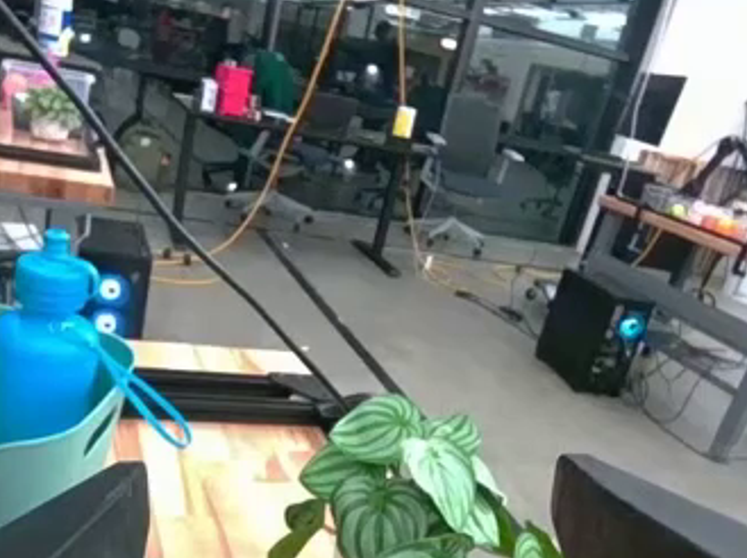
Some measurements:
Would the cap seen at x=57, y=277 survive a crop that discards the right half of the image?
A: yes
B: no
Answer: A
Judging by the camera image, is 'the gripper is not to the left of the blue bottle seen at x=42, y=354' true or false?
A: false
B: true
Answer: B
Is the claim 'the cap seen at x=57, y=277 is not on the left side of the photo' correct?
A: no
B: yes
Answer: A
